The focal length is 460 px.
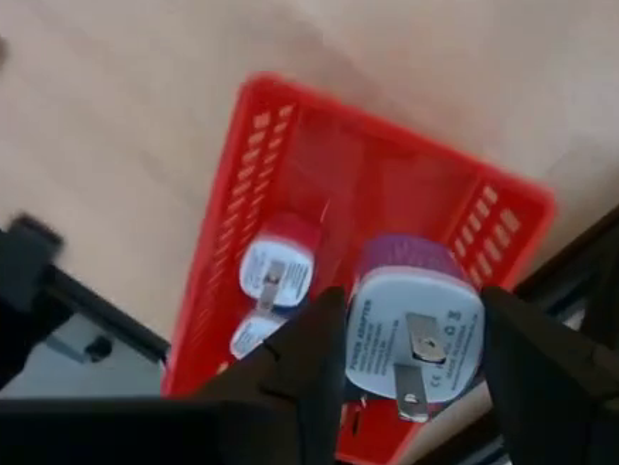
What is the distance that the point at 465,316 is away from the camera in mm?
96

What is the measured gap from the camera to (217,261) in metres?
0.19

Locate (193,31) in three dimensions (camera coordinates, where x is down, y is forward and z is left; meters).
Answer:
(-0.084, 0.199, 0.048)

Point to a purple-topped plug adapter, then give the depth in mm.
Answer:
(410, 329), 96 mm

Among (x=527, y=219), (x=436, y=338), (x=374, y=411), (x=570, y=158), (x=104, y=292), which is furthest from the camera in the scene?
(x=104, y=292)

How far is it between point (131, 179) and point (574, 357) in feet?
0.70

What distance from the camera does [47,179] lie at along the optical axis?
0.24m

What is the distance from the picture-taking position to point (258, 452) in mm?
46

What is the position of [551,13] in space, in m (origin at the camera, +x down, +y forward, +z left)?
(-0.089, 0.173, -0.098)

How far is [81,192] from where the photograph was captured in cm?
24.0

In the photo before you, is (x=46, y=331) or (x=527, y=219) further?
(x=46, y=331)

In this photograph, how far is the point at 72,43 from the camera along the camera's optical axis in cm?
21.0

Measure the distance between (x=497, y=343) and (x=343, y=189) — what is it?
0.453 ft

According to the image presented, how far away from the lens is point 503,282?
6.47 inches

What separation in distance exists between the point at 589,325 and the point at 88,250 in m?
0.25

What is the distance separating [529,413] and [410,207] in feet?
0.48

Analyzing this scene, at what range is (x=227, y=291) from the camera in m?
0.22

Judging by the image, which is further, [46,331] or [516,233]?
[46,331]
